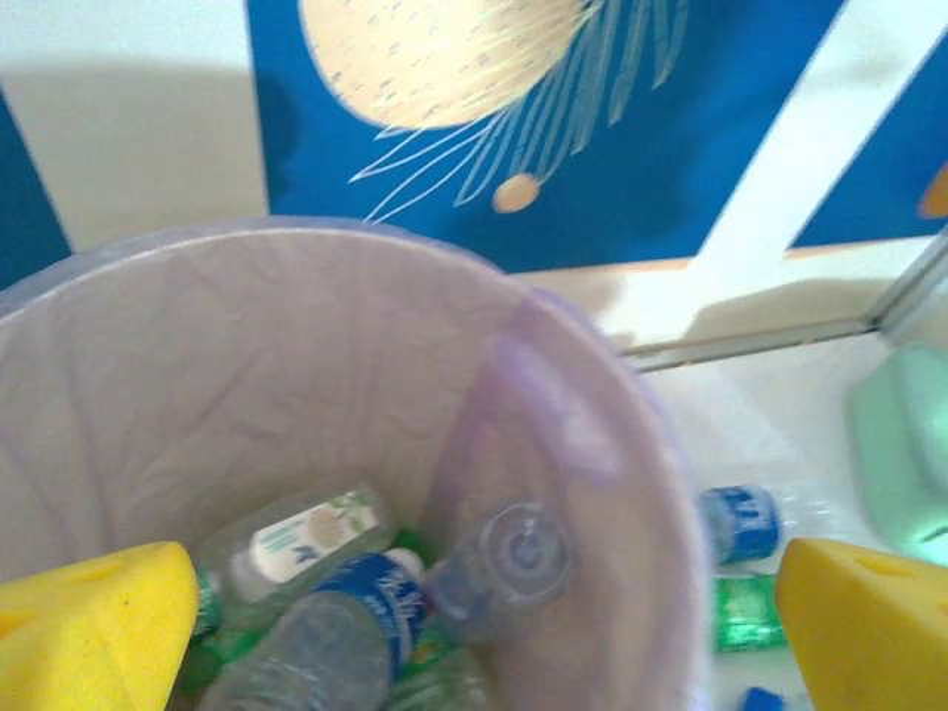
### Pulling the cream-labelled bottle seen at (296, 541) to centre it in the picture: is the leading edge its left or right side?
right

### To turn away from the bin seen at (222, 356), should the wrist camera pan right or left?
right

